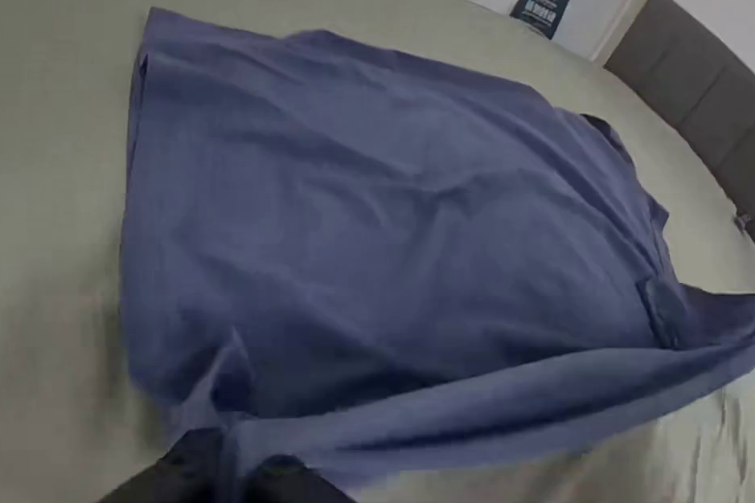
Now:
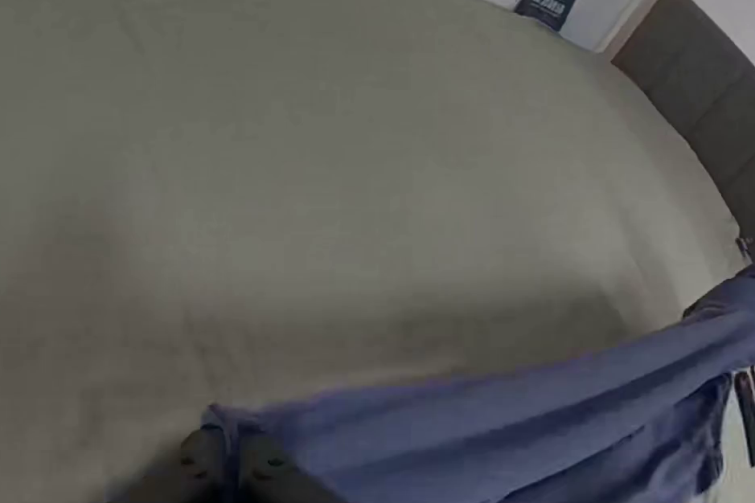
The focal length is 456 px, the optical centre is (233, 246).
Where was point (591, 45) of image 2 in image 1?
[583, 52]
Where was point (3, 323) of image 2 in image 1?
[39, 164]
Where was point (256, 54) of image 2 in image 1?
[273, 11]
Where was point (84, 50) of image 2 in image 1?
out of view
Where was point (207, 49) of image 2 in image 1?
[228, 4]
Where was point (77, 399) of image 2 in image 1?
[108, 226]
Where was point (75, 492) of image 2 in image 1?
[97, 310]
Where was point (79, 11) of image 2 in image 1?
out of view
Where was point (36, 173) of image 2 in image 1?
[78, 66]
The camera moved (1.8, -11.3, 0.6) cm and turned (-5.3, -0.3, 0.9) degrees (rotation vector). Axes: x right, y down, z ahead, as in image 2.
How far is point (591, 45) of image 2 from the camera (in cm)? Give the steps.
Match in image 1: (583, 52)
Lens distortion: too large to triangulate
Depth ≈ 95.5 cm
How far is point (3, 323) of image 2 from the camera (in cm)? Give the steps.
Match in image 1: (39, 164)
Lens distortion: too large to triangulate
Depth ≈ 23.7 cm
